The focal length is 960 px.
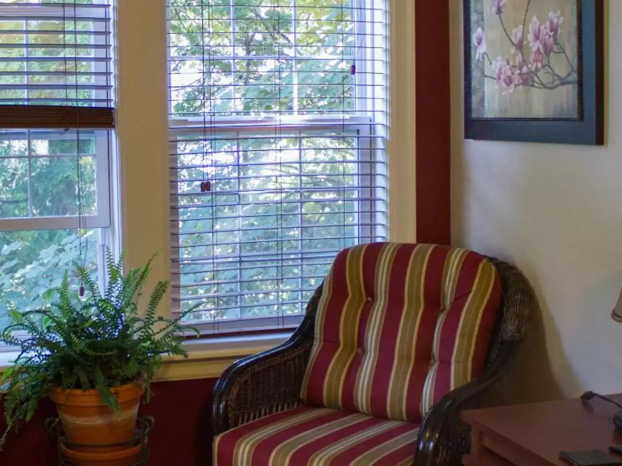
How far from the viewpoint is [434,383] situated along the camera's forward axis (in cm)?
303

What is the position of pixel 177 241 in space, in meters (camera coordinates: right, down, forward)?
(-0.47, 0.03, 3.38)

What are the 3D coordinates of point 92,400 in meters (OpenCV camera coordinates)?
(-0.65, 0.50, 2.83)

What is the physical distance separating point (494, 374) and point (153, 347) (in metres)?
1.03

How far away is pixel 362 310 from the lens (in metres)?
3.27

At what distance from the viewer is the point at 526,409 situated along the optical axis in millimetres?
2592

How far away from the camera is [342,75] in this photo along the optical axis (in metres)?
3.52

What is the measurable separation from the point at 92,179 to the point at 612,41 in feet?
5.66

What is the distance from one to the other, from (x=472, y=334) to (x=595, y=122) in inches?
29.2

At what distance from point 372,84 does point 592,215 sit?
1.05 metres

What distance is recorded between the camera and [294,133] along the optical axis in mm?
3484

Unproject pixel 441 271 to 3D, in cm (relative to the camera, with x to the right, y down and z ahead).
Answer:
(42, 12, 317)

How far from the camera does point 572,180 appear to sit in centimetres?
292

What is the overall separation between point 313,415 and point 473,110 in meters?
1.19

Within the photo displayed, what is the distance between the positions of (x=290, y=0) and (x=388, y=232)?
919 mm

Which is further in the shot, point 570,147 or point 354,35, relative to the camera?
point 354,35

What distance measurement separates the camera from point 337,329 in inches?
129

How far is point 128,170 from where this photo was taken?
325cm

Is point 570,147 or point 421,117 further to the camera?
point 421,117

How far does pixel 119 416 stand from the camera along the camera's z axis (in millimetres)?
2879
